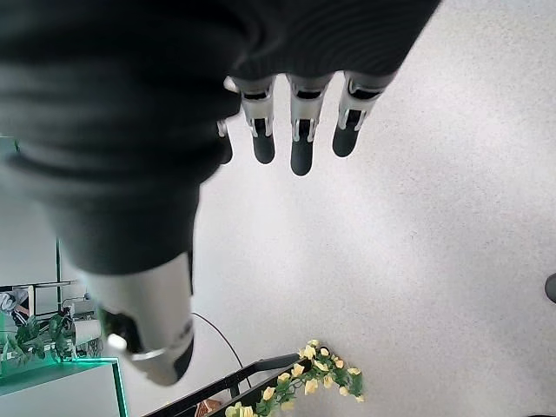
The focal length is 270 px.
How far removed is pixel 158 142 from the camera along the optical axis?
0.184 feet

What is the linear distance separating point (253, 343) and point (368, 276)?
0.51 meters

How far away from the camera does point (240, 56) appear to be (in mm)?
62

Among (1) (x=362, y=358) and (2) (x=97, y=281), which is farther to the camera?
(1) (x=362, y=358)

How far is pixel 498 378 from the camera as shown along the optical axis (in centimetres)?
50.7

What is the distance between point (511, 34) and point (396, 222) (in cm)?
40.3

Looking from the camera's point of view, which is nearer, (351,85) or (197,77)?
(197,77)

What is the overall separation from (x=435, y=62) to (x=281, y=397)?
768 mm

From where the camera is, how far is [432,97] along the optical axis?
58.8cm

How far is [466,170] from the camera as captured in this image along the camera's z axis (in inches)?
21.60

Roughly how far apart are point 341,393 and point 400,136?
0.63 meters

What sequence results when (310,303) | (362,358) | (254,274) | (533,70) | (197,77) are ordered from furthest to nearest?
(254,274) > (310,303) > (362,358) > (533,70) > (197,77)

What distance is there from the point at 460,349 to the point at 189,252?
2.202 feet

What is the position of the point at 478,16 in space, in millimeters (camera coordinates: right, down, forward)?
(416, -402, 529)

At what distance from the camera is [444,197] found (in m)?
0.57

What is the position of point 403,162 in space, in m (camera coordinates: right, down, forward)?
(0.315, -0.137, 0.627)

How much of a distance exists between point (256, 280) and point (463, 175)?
26.07 inches

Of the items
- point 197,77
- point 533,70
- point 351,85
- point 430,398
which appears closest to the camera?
point 197,77

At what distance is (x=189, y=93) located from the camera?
0.181 feet

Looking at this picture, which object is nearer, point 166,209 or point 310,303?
point 166,209

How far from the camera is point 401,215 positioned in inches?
24.78

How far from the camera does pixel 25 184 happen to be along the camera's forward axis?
5.6 centimetres

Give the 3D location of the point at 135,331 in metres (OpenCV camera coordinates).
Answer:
(-0.038, 0.032, 0.080)
